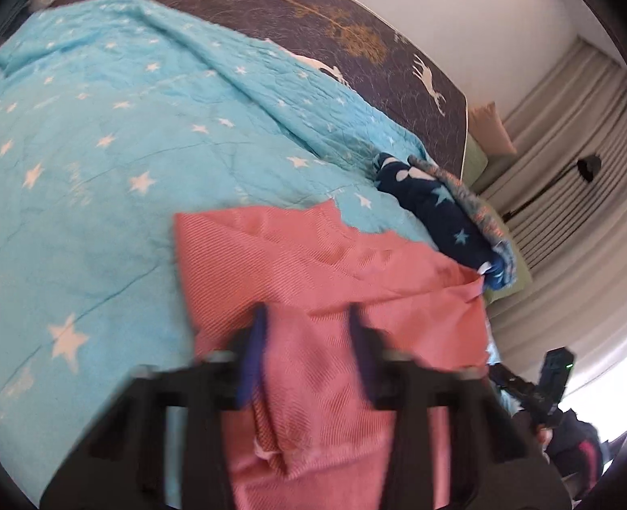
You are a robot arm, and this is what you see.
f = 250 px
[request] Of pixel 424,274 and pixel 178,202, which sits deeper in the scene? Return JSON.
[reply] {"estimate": "pixel 424,274"}
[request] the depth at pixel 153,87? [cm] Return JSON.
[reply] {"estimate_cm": 27.3}
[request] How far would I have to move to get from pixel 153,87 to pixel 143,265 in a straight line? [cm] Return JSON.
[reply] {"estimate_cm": 36.2}
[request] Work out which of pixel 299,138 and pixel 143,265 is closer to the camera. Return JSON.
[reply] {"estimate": "pixel 143,265"}
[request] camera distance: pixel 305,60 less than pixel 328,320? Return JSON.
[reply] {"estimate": false}
